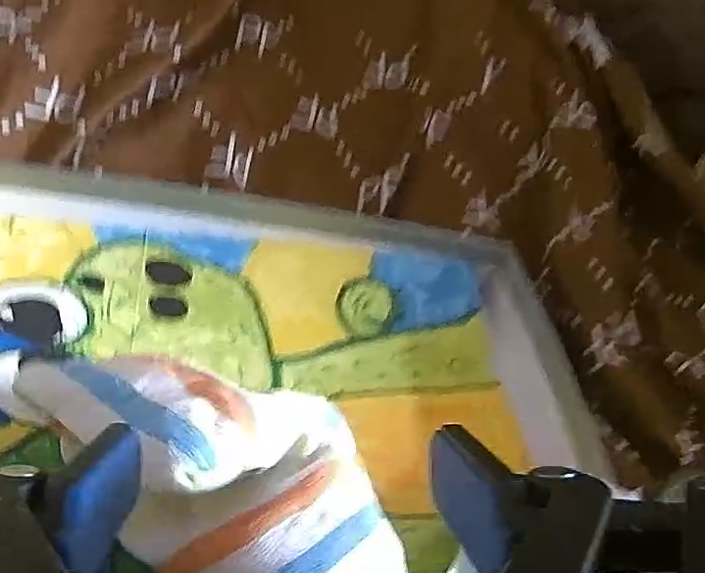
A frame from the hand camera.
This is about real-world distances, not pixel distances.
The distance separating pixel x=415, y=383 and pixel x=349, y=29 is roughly 27.5 cm.
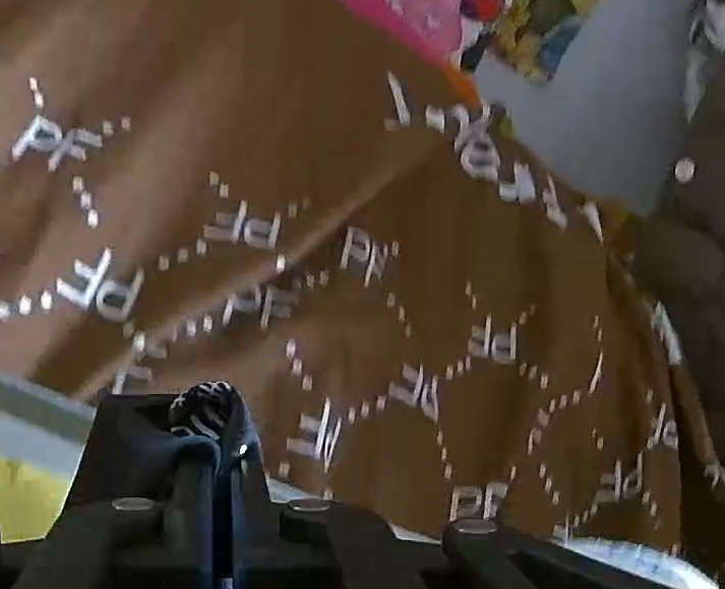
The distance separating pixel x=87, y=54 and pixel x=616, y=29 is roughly 79.3 cm.
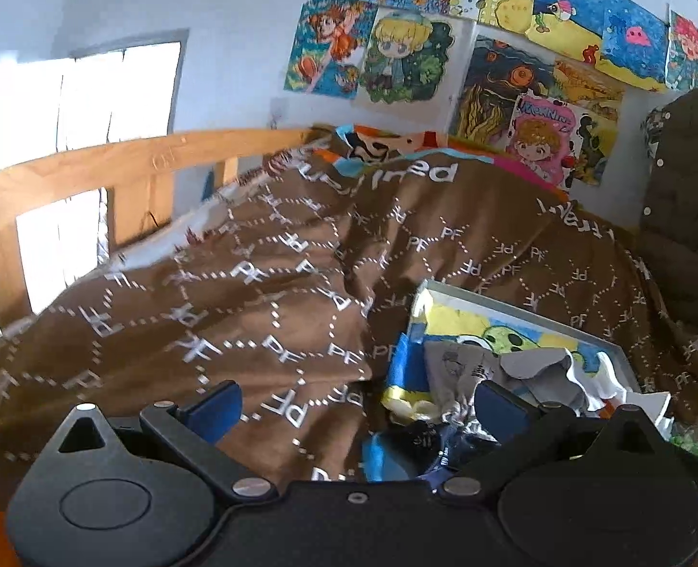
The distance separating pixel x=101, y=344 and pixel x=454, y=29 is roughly 117.6 cm.
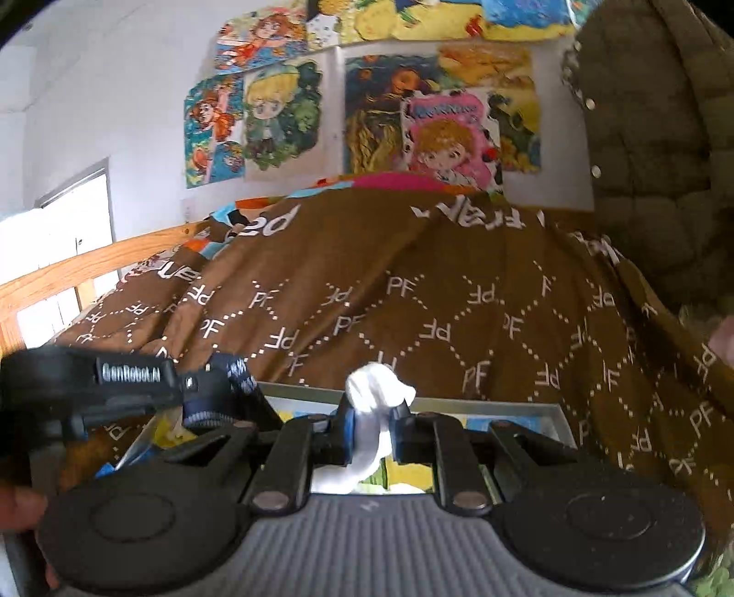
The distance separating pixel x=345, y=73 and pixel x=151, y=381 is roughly 94.8 cm.
